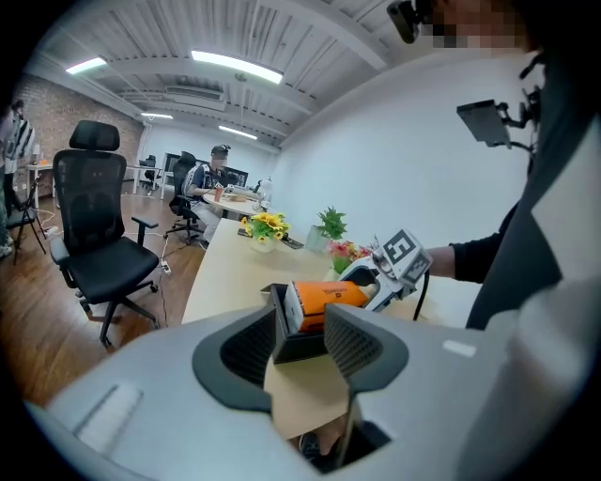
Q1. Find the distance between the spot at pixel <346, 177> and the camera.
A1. ~1446 mm.

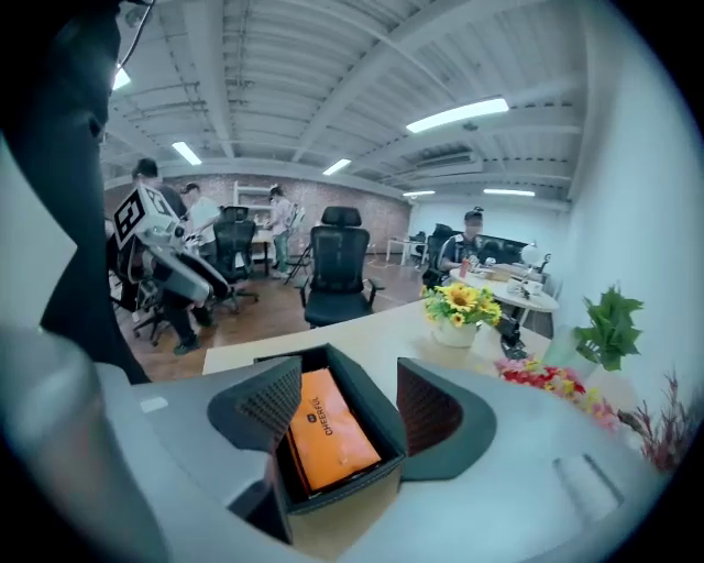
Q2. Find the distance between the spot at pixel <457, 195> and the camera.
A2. ~4328 mm.

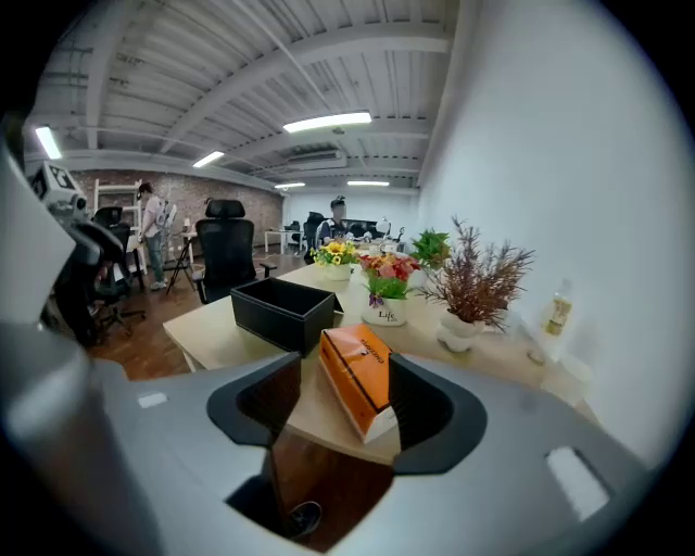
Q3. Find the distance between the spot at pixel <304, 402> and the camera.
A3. ~193 mm.

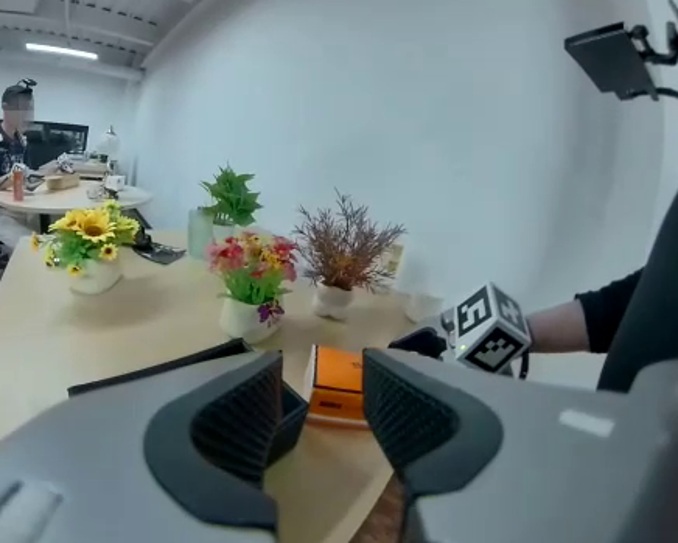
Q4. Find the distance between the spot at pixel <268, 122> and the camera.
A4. ~1098 mm.

